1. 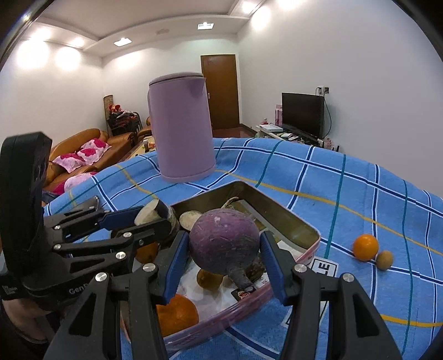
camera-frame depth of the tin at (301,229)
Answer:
Looks like 174 mm.
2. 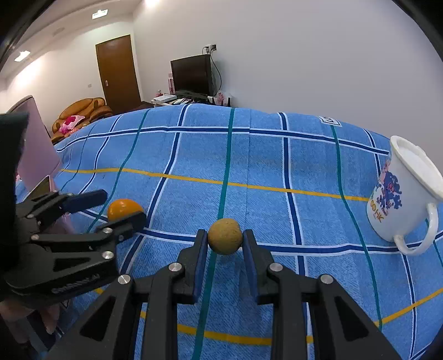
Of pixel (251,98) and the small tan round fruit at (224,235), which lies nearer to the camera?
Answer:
Should be the small tan round fruit at (224,235).
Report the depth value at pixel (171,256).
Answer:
Estimated at 139 mm.
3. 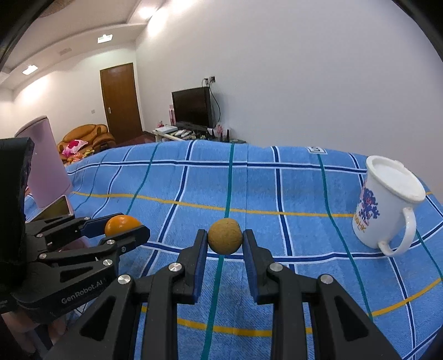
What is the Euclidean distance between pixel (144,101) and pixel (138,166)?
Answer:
My estimate is 3875 mm.
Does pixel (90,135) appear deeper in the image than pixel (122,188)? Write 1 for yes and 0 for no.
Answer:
1
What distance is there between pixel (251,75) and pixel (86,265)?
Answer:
That's roughly 1529 mm.
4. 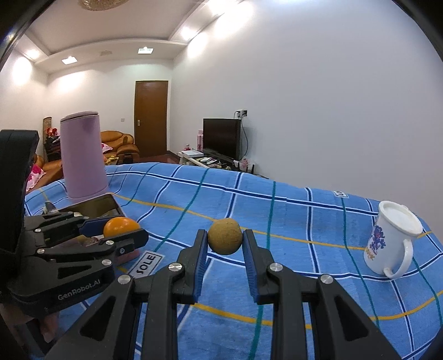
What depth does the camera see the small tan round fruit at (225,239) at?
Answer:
Its depth is about 111 mm.
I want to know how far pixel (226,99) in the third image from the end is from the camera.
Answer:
That's 1375 mm.
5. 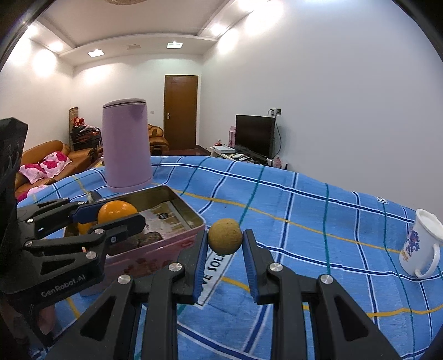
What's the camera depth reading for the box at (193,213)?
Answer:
Somewhere near 236 mm.
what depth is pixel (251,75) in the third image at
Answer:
Close to 1172 mm.
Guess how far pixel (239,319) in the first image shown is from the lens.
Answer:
Estimated at 119 mm.
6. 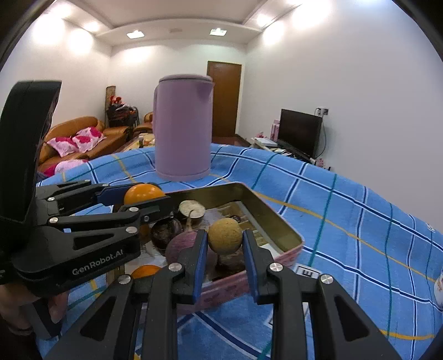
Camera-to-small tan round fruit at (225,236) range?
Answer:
Estimated at 113 mm.
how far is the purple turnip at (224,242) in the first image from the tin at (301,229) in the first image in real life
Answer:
The distance is about 115 mm.
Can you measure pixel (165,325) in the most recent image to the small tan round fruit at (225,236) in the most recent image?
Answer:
Best guess: 75 mm.
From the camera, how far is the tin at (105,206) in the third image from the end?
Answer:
283 mm, roughly.
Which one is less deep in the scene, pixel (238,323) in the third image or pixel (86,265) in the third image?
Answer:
Pixel (86,265) in the third image is nearer the lens.
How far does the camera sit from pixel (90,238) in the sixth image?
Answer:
Close to 67 mm.
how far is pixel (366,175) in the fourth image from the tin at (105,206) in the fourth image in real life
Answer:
About 1324 mm apart.
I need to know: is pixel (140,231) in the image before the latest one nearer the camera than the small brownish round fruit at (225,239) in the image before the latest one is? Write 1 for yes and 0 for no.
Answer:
0
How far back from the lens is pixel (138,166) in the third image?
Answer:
I'd estimate 305 mm.
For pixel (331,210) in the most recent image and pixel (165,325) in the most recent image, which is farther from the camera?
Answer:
I'd go with pixel (331,210) in the most recent image.
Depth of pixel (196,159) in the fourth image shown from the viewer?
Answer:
Around 2132 mm.
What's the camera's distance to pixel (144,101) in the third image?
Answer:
About 3205 mm.
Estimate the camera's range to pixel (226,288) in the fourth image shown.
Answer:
176 mm.
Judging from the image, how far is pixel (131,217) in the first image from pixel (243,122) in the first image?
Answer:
The distance is about 4354 mm.
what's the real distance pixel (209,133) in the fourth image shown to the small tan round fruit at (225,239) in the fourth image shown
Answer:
Around 2199 mm.
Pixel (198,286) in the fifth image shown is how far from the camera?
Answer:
Its depth is about 73 mm.
